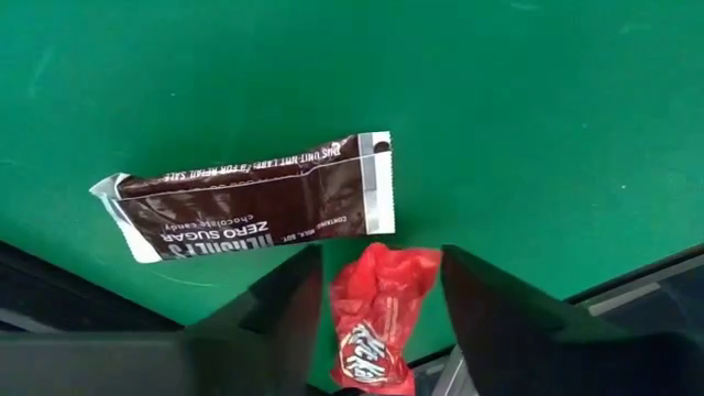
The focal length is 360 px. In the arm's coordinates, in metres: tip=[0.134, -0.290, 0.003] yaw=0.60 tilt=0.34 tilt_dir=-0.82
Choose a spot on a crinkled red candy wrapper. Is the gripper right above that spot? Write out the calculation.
Crinkled red candy wrapper: at (378, 314)
Where the gripper would land: (387, 263)
Gap right in the picture ≈ -0.003 m
Gap up in the picture ≈ -0.009 m
Picture right, in the arm's axes = (cos(yaw), sin(yaw)) = (cos(0.60), sin(0.60)) = (0.825, 0.565)
Picture up, in the arm's axes = (-sin(yaw), cos(yaw)) = (-0.565, 0.825)
Move = gap right * picture right + gap up * picture up = -0.003 * (0.825, 0.565) + (-0.009) * (-0.565, 0.825) = (0.003, -0.009) m
New position = tip + move = (0.134, -0.290) + (0.003, -0.009) = (0.137, -0.299) m
Distance to move = sqrt(0.003^2 + (-0.009)^2) = 0.009 m
Lined up (within 0.02 m)? 0.009 < 0.02, so yes
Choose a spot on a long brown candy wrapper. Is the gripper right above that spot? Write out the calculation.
Long brown candy wrapper: at (253, 198)
Where the gripper would land: (387, 263)
Gap right in the picture ≈ -0.036 m
Gap up in the picture ≈ 0.025 m
Picture right, in the arm's axes = (cos(yaw), sin(yaw)) = (cos(0.60), sin(0.60)) = (0.825, 0.565)
Picture up, in the arm's axes = (-sin(yaw), cos(yaw)) = (-0.565, 0.825)
Move = gap right * picture right + gap up * picture up = -0.036 * (0.825, 0.565) + 0.025 * (-0.565, 0.825) = (-0.044, 0.000) m
New position = tip + move = (0.134, -0.290) + (-0.044, 0.000) = (0.090, -0.290) m
Distance to move = sqrt((-0.044)^2 + 0.000^2) = 0.044 m
Lined up (within 0.02 m)? 0.044 >= 0.02, so no
